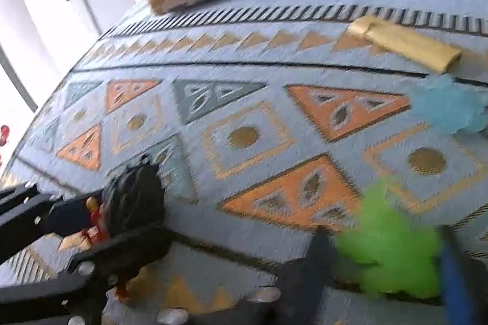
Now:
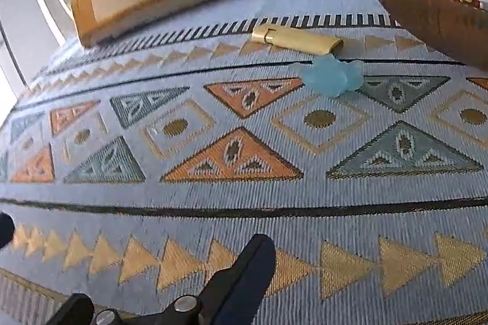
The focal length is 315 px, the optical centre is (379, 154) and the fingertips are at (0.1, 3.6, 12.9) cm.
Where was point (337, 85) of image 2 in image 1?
[453, 116]
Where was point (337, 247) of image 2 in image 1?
out of view
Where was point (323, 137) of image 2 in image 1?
[429, 189]
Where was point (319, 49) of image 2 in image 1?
[432, 59]
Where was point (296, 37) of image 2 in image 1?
[404, 39]
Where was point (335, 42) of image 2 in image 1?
[453, 54]
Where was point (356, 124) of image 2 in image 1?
[471, 177]
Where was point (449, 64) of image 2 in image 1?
out of view
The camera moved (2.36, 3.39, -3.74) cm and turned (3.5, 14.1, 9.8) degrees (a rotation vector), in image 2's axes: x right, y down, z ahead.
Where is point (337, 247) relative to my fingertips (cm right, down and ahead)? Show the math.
In image 1: out of view, so can't triangulate
Depth ≈ 13.8 cm
Right of the camera = (x − centre x) × depth ÷ focal length = (337 − 379) × 13.8 ÷ 315 = -1.8 cm
Down from the camera = (y − centre y) × depth ÷ focal length = (247 − 154) × 13.8 ÷ 315 = 4.1 cm
Offset = (right, down, depth) − fingertips = (-1.8, 4.1, 13.8) − (0.1, 3.6, 12.9) = (-1.9, 0.5, 0.9) cm
If I closed now, would that point be between the fingertips? maybe
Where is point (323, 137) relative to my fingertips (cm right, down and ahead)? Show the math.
In image 1: (429, 189)
Lens distortion: small
Corrected for the turn = (429, 189) rotated by (-3.5, -14.1, -9.8) degrees = (358, 206)
Disparity in y = 206 − 137 = 69 px
Pixels from centre = 206 − 154 = 52 px
Depth = (focal length × move down − pixels from centre × move ahead) ÷ disparity = (315 × 3.39 − 52 × (-3.74)) ÷ 69 = (1067.85 − (-194.48)) ÷ 69 = 1262.33 ÷ 69 = 18.3 cm
Right of the camera = (x − centre x) × depth ÷ focal length = (323 − 379) × 18.3 ÷ 315 = -3.3 cm
Down from the camera = (y − centre y) × depth ÷ focal length = (137 − 154) × 18.3 ÷ 315 = -1.0 cm
Offset = (right, down, depth) − fingertips = (-3.3, -1.0, 18.3) − (0.1, 3.6, 12.9) = (-3.4, -4.6, 5.4) cm
If I closed now, would that point be between the fingertips? no
